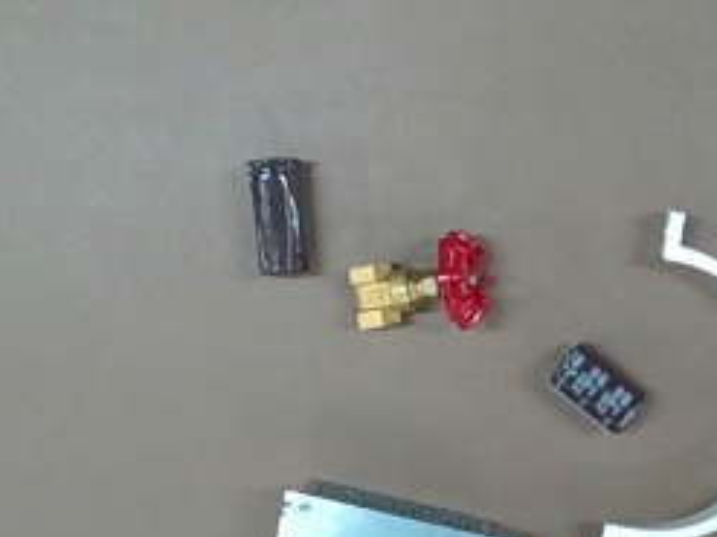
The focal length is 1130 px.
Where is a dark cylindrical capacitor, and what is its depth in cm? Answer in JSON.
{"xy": [277, 181], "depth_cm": 59.9}
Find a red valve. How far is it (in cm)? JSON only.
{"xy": [465, 277], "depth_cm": 58.3}
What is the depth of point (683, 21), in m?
0.595
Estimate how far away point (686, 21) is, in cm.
59.5
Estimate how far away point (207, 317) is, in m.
0.635
